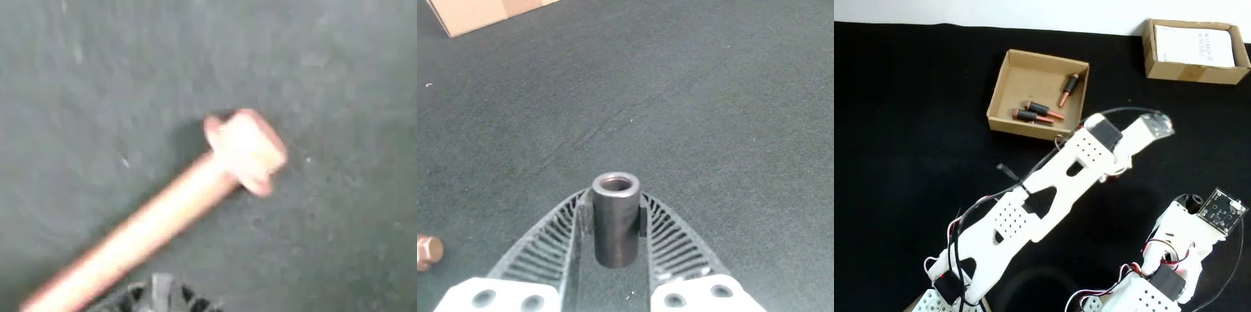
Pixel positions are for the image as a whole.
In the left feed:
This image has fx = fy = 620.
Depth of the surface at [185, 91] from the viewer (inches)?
6.0 inches
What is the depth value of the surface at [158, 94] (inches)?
6.0 inches
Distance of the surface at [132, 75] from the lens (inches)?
5.9 inches
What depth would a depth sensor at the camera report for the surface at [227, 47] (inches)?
5.9 inches
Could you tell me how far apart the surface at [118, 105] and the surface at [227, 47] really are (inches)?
1.2 inches
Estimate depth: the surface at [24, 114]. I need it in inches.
6.0 inches
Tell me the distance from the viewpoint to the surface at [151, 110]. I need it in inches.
6.0 inches
